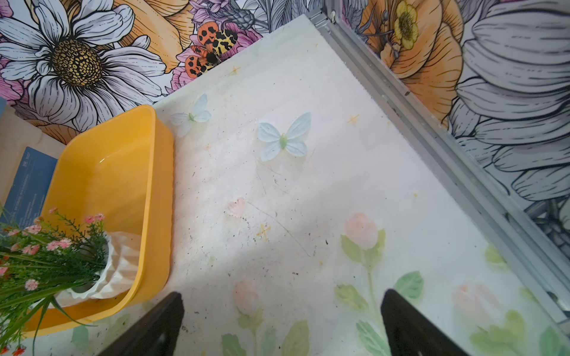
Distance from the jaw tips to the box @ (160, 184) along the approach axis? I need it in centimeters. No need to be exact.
24 centimeters.
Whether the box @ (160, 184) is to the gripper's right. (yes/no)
No.
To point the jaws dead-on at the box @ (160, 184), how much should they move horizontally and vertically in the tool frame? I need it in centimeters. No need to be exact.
Left: 21 centimeters and down: 6 centimeters.
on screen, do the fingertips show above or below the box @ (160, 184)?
Below.
